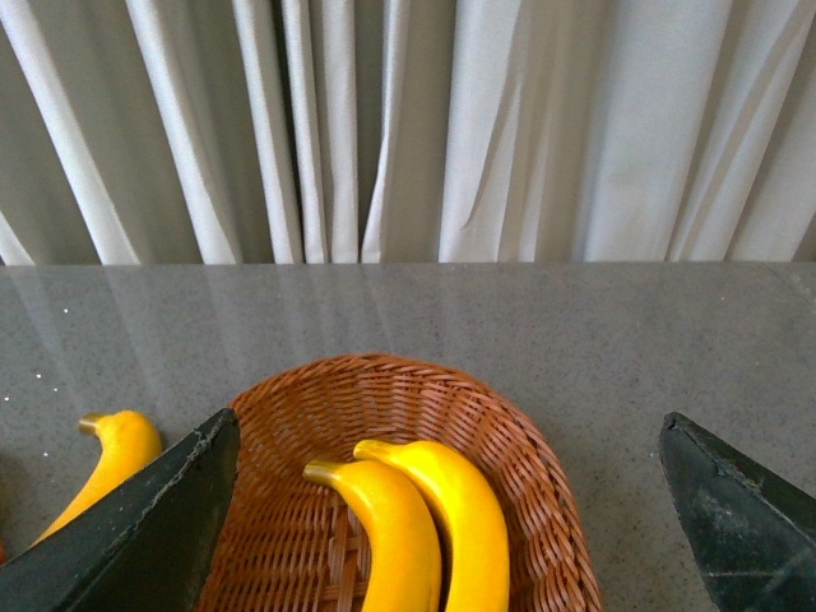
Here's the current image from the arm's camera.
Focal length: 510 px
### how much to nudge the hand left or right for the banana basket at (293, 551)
8.0 cm left.

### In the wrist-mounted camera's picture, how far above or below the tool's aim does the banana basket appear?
21.9 cm down.

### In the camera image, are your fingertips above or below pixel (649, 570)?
Above.

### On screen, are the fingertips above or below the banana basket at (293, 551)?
Above.

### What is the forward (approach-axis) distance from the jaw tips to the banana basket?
12.3 cm.

